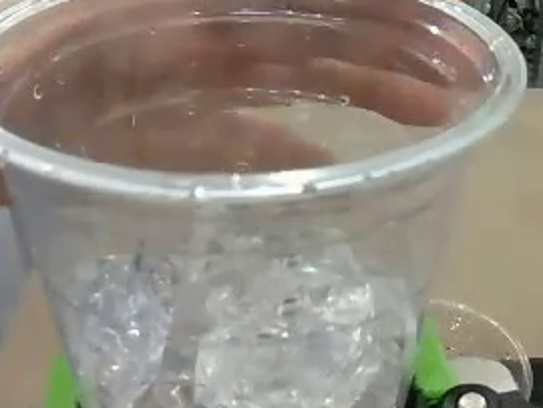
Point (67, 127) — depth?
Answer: 12.3 centimeters
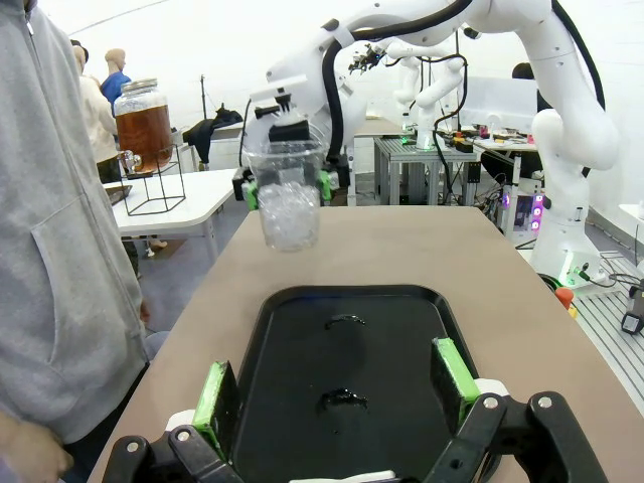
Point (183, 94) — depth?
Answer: 367.5 centimeters
